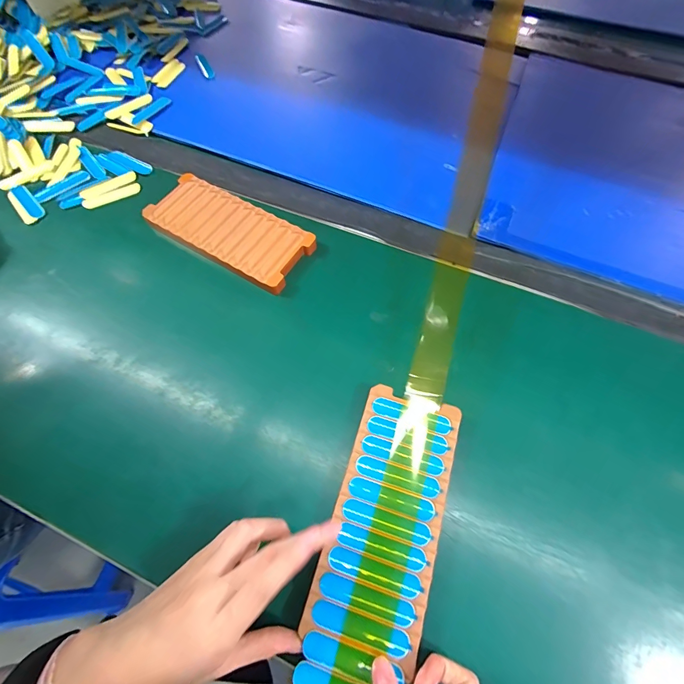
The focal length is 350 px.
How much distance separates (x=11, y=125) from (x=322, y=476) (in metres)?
0.60

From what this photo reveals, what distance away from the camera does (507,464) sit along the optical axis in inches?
11.32

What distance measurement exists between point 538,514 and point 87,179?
1.892 ft

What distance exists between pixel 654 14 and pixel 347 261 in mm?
873

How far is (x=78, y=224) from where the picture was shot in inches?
15.87

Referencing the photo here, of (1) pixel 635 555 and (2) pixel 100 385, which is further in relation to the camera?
(2) pixel 100 385

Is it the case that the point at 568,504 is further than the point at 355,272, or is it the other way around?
the point at 355,272

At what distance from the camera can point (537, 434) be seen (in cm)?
29.7

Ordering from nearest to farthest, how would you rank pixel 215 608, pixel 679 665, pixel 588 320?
1. pixel 215 608
2. pixel 679 665
3. pixel 588 320

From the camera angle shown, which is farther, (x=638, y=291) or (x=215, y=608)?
(x=638, y=291)

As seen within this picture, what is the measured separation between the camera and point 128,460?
28.4 centimetres

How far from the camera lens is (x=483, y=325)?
13.12 inches

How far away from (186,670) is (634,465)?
0.34m

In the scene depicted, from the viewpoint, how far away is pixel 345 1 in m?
0.62

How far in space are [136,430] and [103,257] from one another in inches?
8.03

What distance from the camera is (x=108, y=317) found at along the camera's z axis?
0.34 metres

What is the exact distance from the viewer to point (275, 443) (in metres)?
0.29

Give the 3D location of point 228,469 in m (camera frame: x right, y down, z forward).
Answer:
(-0.090, 0.100, 0.279)

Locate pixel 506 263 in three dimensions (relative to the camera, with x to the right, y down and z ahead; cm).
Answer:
(16.6, -8.0, 36.0)

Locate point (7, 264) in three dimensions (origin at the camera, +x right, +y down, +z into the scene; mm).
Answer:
(-356, -83, 377)

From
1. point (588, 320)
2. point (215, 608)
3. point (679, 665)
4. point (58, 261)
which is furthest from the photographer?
point (58, 261)

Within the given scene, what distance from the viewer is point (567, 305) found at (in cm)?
34.3

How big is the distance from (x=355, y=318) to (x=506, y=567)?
0.23 m
